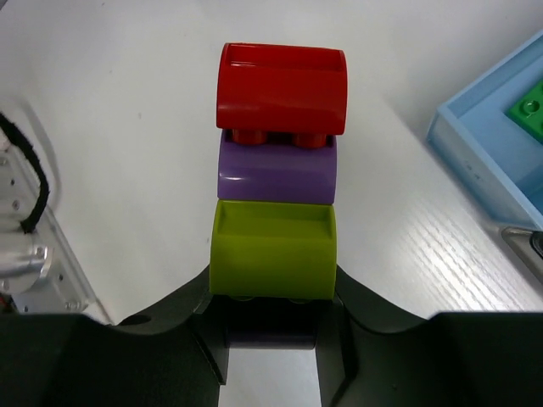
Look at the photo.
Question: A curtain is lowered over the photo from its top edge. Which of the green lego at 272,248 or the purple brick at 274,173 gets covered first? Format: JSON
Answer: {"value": "the purple brick"}

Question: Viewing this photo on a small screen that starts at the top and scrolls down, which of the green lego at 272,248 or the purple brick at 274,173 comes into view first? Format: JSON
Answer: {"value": "the purple brick"}

